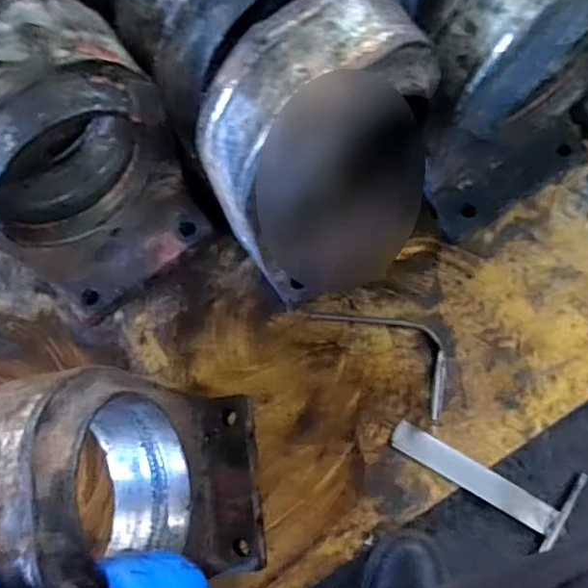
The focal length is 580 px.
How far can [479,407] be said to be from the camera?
0.742 metres

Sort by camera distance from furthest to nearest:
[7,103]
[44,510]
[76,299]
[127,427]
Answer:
[76,299] → [127,427] → [7,103] → [44,510]

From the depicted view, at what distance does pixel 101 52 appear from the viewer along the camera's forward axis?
1.806 feet

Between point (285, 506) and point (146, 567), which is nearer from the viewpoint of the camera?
point (146, 567)

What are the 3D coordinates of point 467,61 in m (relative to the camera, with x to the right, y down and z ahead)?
(0.158, -0.203, 0.592)

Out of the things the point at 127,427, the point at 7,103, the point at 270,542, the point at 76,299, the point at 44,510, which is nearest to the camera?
the point at 44,510

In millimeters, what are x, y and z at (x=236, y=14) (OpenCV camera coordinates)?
(-51, -231, 566)

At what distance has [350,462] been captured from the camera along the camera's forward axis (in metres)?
0.714

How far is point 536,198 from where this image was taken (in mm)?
831

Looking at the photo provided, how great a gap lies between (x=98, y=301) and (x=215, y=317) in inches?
5.85

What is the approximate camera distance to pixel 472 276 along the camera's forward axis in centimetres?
79.8

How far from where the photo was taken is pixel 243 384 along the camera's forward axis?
0.741m

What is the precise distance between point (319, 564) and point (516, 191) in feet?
1.816

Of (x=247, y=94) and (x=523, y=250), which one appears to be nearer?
(x=247, y=94)

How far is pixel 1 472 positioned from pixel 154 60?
1.308ft

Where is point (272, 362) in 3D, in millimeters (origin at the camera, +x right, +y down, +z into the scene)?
(-28, 94, 754)

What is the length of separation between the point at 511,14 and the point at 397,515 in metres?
0.530

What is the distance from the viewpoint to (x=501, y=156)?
797 mm

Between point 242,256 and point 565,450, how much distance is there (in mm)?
492

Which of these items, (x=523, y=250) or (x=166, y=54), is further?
(x=523, y=250)

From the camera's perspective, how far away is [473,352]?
0.764 m

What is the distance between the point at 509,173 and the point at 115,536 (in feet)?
2.170

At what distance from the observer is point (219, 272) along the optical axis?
788mm
